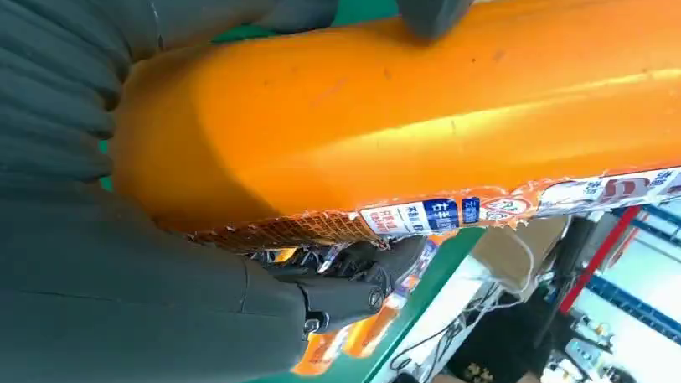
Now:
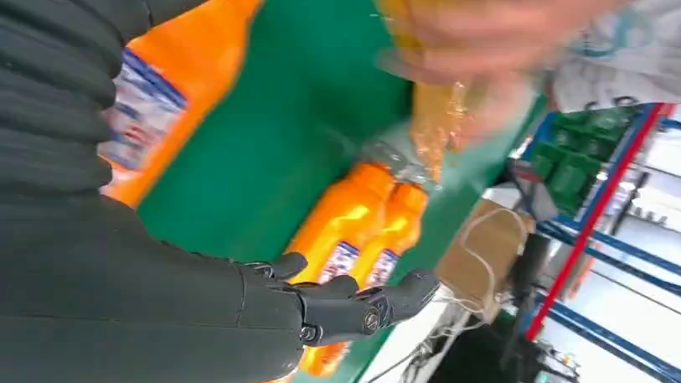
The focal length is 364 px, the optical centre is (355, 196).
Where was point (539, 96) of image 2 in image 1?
hidden
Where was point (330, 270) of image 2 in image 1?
hidden
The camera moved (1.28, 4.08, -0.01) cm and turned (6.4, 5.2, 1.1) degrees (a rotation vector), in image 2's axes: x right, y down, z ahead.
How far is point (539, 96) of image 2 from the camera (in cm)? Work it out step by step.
In image 1: hidden, so can't triangulate
Depth: about 82.6 cm
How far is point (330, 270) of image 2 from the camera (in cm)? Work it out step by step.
In image 1: hidden, so can't triangulate
Depth: about 38.7 cm
